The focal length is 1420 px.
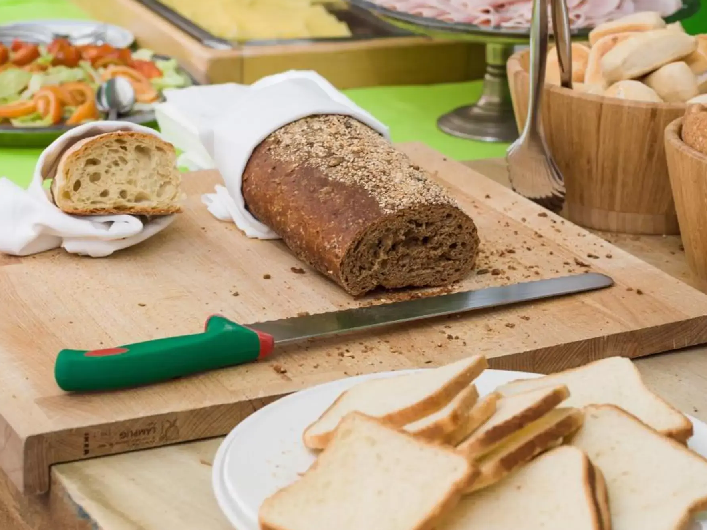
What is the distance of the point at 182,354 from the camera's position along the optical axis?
40.0 inches

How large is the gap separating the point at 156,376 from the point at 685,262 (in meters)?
0.58

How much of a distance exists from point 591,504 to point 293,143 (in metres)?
0.60

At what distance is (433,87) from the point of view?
2.06 m

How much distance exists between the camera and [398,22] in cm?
171

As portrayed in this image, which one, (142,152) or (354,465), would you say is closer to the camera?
(354,465)

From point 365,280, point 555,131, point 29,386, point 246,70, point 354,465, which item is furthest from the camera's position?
point 246,70

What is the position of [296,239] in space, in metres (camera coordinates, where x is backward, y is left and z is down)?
(-1.23, 0.05, -0.02)

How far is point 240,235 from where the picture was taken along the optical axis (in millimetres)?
1322

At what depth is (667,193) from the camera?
140cm

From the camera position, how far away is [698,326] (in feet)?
3.81

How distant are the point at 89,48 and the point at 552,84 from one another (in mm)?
820

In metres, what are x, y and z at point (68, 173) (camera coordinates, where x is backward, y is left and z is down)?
(-1.26, 0.25, -0.08)

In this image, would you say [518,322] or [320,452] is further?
[518,322]

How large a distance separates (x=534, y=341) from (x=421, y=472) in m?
0.33

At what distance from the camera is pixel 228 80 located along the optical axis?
1.95m

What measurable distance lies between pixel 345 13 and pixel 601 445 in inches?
55.3

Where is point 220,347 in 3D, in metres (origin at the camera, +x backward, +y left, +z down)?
(-1.03, 0.10, 0.06)

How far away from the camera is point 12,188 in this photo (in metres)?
1.26

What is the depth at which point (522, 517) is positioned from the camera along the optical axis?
798 mm

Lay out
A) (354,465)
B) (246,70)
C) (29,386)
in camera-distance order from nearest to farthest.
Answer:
(354,465) → (29,386) → (246,70)

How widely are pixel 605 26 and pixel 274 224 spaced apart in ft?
1.44
